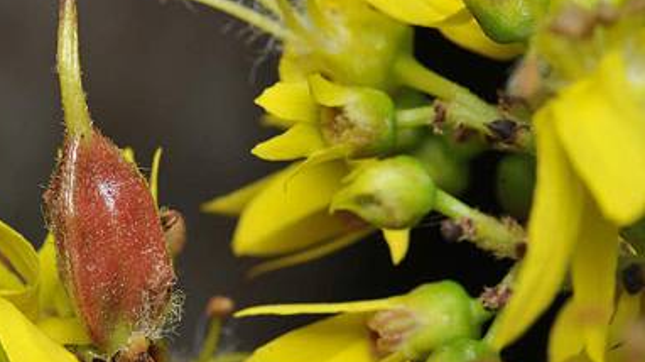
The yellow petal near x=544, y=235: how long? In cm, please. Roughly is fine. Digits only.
1
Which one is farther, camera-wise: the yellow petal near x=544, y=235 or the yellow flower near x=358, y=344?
yellow flower
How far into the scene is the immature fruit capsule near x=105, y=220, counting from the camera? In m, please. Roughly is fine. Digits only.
0.13
